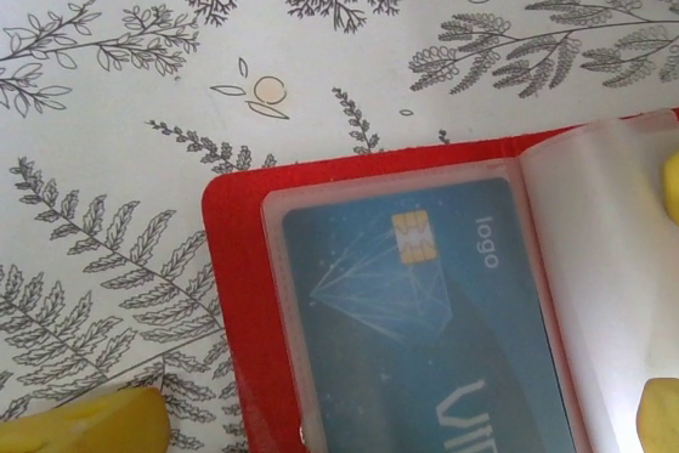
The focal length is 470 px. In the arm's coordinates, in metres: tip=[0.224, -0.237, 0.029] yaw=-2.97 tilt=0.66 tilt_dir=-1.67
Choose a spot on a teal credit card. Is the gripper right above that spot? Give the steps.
Teal credit card: pixel (446, 426)
Spot straight below the gripper: (399, 405)
Gap right in the image: about 0.010 m
Gap up in the image: about -0.005 m
Image right, in the arm's axes = (cos(yaw), sin(yaw)) = (cos(-2.97), sin(-2.97)) = (-0.985, -0.171)
Image up, in the arm's axes = (-sin(yaw), cos(yaw)) = (0.171, -0.985)
Move = gap right * image right + gap up * image up = 0.010 * (-0.985, -0.171) + (-0.005) * (0.171, -0.985) = (-0.011, 0.003) m
Goal = tip + move = (0.224, -0.237) + (-0.011, 0.003) = (0.213, -0.234) m
Distance to move = sqrt((-0.011)^2 + 0.003^2) = 0.011 m
Lined up (within 0.02 m)? 0.011 < 0.02, so yes
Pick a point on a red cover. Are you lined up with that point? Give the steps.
Red cover: pixel (233, 199)
Spot straight below the gripper: (399, 405)
Gap right in the image: about -0.034 m
Gap up in the image: about 0.042 m
Image right, in the arm's axes = (cos(yaw), sin(yaw)) = (cos(-2.97), sin(-2.97)) = (-0.985, -0.171)
Image up, in the arm's axes = (-sin(yaw), cos(yaw)) = (0.171, -0.985)
Move = gap right * image right + gap up * image up = -0.034 * (-0.985, -0.171) + 0.042 * (0.171, -0.985) = (0.041, -0.036) m
Goal = tip + move = (0.224, -0.237) + (0.041, -0.036) = (0.265, -0.273) m
Distance to move = sqrt(0.041^2 + (-0.036)^2) = 0.055 m
Lined up (within 0.02 m)? 0.055 >= 0.02, so no
